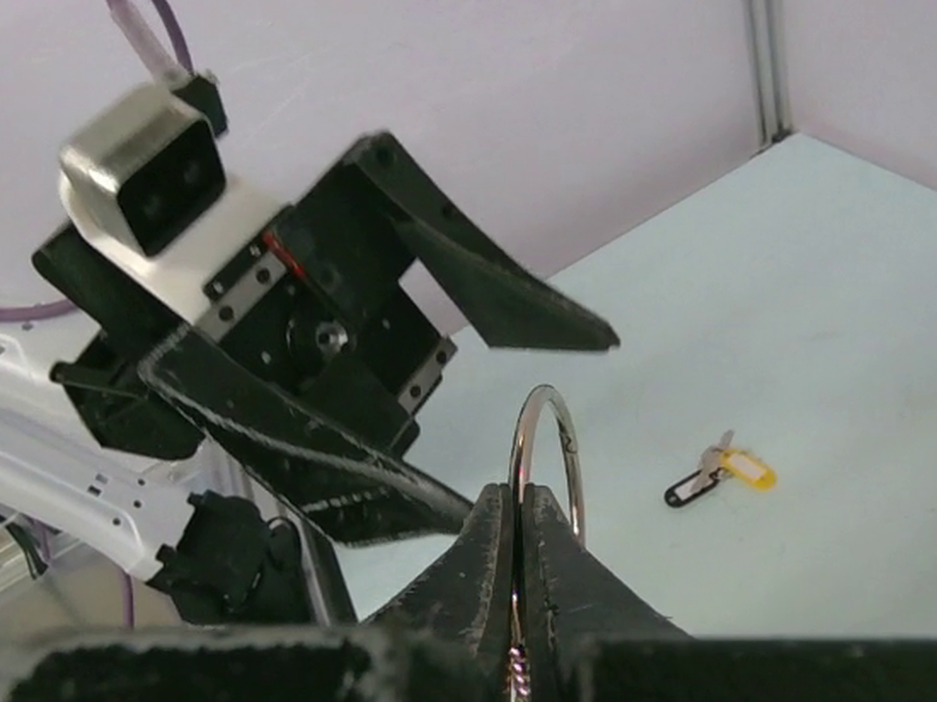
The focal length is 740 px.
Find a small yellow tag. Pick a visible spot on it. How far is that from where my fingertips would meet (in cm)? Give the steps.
Where the fingertips would meet: pixel (521, 496), depth ≈ 14.9 cm
Small yellow tag: pixel (745, 467), depth ≈ 59.6 cm
Forward = object depth - fingertip depth = 59.6 - 14.9 = 44.7 cm
Right of the fingertips ≈ 18.1 cm
Down from the fingertips ≈ 2.8 cm
Straight-line distance = sqrt(forward^2 + right^2 + down^2) = sqrt(44.7^2 + 18.1^2 + 2.8^2) = 48.3 cm
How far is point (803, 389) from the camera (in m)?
0.64
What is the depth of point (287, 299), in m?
0.27
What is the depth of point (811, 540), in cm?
54.1
